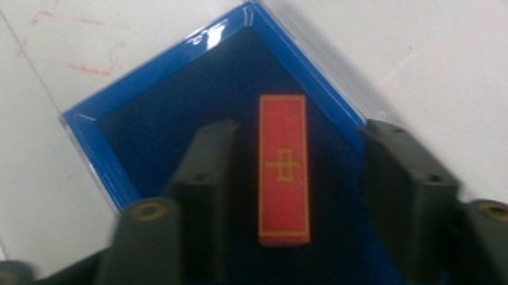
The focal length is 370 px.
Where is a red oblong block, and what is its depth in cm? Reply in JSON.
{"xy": [284, 168], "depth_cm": 8.8}
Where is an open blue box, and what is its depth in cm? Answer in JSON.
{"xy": [162, 85], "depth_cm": 13.2}
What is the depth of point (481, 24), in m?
0.156
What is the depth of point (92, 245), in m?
0.128
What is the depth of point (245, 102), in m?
0.129
